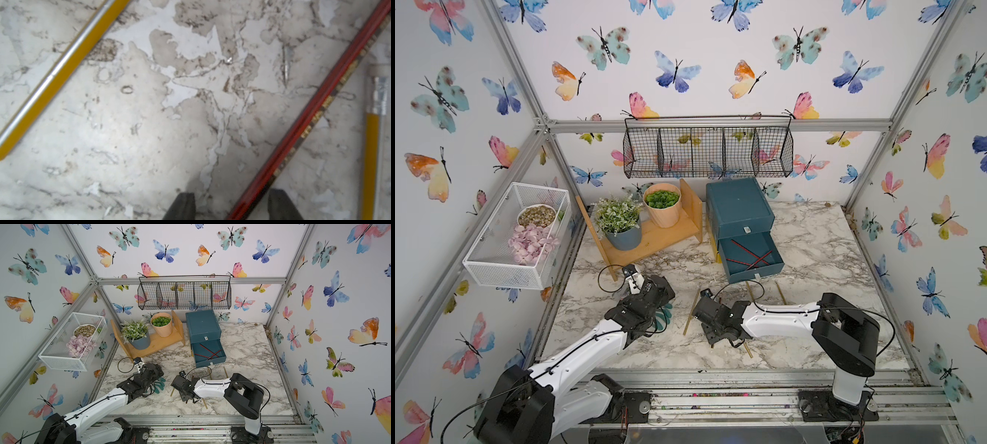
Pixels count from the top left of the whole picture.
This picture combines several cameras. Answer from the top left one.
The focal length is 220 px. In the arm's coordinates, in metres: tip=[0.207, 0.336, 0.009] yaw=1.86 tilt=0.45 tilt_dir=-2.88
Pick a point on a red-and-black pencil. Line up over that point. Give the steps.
Red-and-black pencil: pixel (335, 88)
Where the gripper would land: (227, 201)
Error right in the picture ≈ 0.045 m
Error up in the picture ≈ 0.047 m
Picture right, in the arm's axes = (cos(yaw), sin(yaw)) = (cos(1.86), sin(1.86)) = (-0.285, 0.958)
Picture up, in the arm's axes = (-sin(yaw), cos(yaw)) = (-0.958, -0.285)
Move = error right × picture right + error up × picture up = 0.045 × (-0.285, 0.958) + 0.047 × (-0.958, -0.285) = (-0.058, 0.030) m
Goal = tip + move = (0.207, 0.336) + (-0.058, 0.030) = (0.149, 0.366) m
Length of the move = √((-0.058)² + 0.030²) = 0.065 m
Already lined up (within 0.02 m)? 0.065 ≥ 0.02, so no
